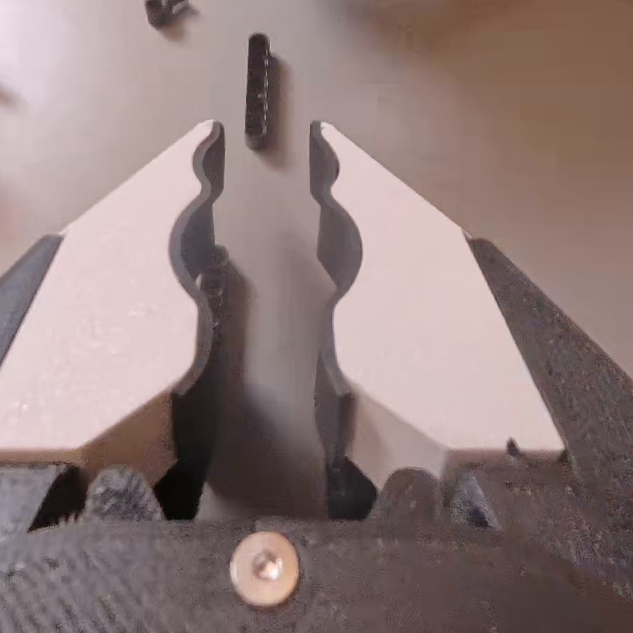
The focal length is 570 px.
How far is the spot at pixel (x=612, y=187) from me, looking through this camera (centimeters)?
The camera is 18.1 centimeters from the spot at pixel (x=612, y=187).
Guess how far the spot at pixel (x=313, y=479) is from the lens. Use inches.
The depth is 6.3 inches.
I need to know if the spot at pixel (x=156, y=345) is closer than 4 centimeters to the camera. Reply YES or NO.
NO
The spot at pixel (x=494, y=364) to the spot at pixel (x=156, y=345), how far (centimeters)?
Best guess: 4.5 centimeters.
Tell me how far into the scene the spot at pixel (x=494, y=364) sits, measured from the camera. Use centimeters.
I'd say 8.0 centimeters.
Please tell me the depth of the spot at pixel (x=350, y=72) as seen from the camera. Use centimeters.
It's roughly 18.0 centimeters from the lens.
